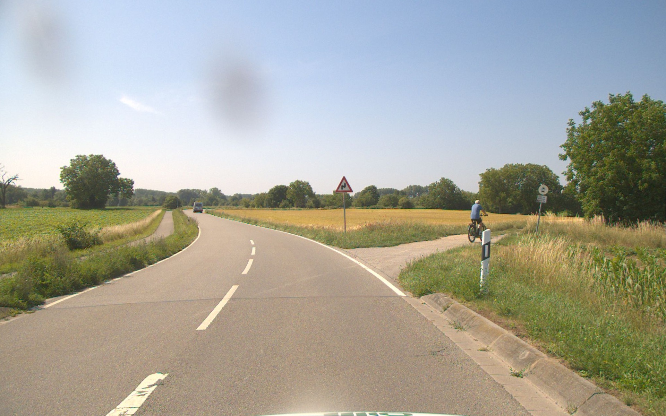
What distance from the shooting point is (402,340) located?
6488 millimetres

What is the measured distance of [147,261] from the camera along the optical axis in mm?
17173

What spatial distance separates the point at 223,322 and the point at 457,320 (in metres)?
3.16

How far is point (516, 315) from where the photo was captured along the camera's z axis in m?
7.07

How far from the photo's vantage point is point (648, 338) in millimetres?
5952

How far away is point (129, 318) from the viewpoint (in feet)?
26.7

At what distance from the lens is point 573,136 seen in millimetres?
49656

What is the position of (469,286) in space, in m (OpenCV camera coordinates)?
(1.99, 1.18, 8.48)

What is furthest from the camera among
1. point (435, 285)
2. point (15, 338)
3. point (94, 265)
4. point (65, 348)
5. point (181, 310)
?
point (94, 265)

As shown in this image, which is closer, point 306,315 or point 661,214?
point 306,315

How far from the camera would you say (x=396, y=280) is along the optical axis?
11.7 m

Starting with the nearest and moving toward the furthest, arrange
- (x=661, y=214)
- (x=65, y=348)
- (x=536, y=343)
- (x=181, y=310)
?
1. (x=536, y=343)
2. (x=65, y=348)
3. (x=181, y=310)
4. (x=661, y=214)

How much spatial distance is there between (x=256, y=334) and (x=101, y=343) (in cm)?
184

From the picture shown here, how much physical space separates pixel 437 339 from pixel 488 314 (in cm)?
117

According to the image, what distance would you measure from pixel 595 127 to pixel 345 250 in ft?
107

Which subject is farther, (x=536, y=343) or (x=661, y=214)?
(x=661, y=214)

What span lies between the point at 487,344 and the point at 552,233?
818 inches

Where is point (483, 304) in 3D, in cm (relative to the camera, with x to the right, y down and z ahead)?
(206, 136, 796)

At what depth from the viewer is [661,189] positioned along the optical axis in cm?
4278

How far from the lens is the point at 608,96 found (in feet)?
145

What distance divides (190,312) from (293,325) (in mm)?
1944

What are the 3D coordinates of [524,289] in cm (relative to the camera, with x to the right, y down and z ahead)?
(308, 133, 926)

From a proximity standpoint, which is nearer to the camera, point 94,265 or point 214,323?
point 214,323
